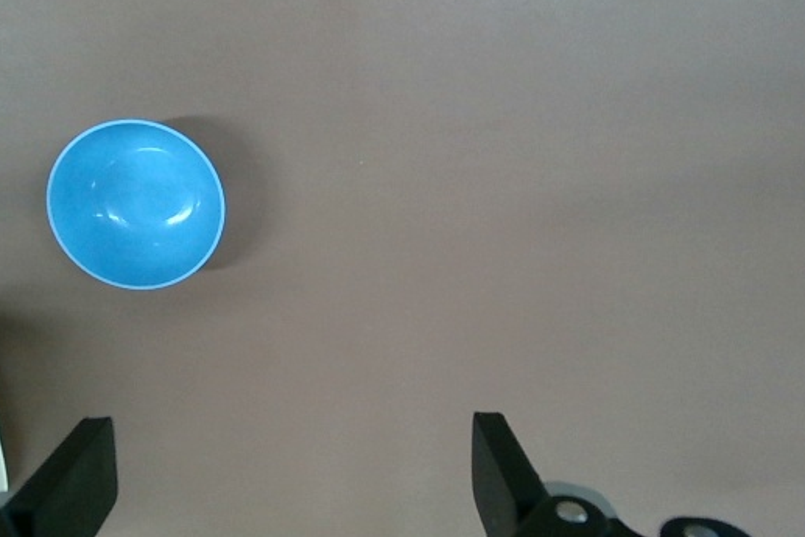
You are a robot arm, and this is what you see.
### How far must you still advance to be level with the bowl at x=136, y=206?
Something like 34 centimeters.

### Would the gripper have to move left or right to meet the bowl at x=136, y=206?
Left for the bowl at x=136, y=206.

